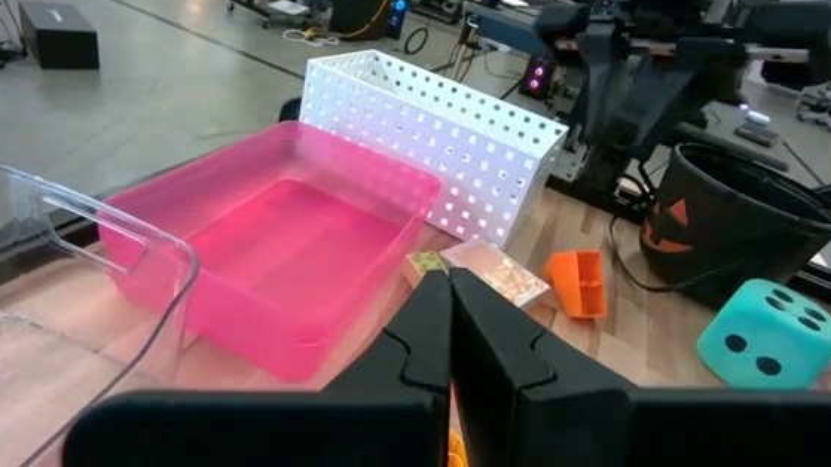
How far is the die beyond where the jaws currently end, along the gripper axis? 242 mm
In the gripper frame, what is the left/right and up/down move toward the die? 299 mm right / 189 mm down
